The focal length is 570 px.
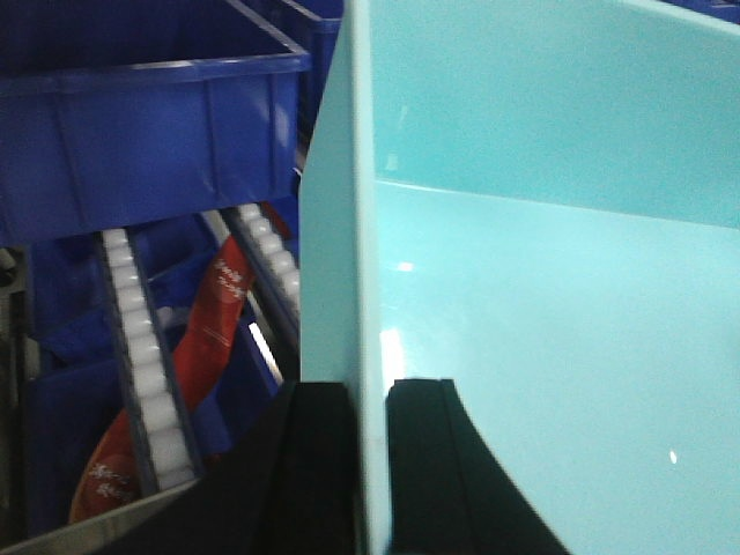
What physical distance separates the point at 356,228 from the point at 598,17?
0.174 metres

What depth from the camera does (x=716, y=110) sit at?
0.838 ft

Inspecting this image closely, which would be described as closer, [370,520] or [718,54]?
[370,520]

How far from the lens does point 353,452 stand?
97 millimetres

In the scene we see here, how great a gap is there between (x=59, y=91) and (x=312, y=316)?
439mm

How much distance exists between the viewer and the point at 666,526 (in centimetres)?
19.4

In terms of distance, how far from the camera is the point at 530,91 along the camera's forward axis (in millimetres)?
240

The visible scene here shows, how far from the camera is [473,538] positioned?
7.0cm

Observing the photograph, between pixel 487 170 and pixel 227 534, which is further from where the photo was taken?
pixel 487 170

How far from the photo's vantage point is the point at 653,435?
21.7 cm

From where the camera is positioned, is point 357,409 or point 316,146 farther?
point 316,146

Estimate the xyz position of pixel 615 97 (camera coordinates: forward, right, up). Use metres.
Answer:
(0.246, 0.111, 0.066)

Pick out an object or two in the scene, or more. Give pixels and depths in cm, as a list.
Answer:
- blue bin (544, 290): 23.6 cm

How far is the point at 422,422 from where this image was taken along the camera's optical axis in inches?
3.76

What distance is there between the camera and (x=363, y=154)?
14.1 cm

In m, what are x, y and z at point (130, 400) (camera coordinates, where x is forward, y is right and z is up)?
(0.473, -0.187, -0.123)

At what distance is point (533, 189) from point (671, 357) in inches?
3.58

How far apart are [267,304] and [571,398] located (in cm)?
42.7
